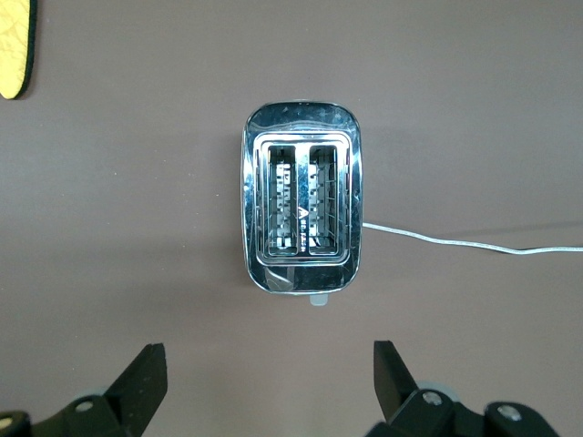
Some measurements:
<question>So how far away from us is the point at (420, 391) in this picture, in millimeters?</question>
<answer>Around 107 millimeters.</answer>
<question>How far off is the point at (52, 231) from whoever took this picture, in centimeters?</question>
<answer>Around 61.4 centimeters.</answer>
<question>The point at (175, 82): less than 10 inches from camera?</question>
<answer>nope</answer>
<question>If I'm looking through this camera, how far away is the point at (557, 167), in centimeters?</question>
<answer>62.7 centimeters, roughly.</answer>
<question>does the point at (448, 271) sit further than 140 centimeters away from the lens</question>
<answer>nope</answer>
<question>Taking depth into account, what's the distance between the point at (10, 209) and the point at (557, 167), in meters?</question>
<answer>Best guess: 0.971 meters.</answer>
